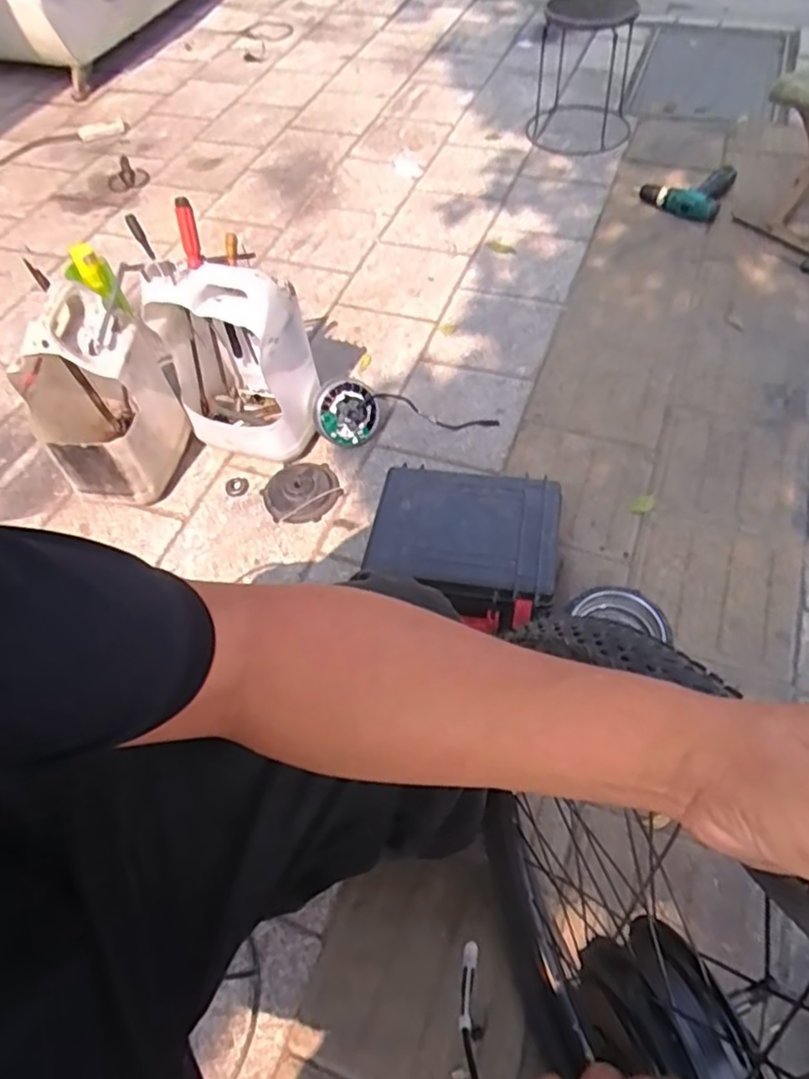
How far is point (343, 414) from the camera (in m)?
1.15
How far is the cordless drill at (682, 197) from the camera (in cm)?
154.0
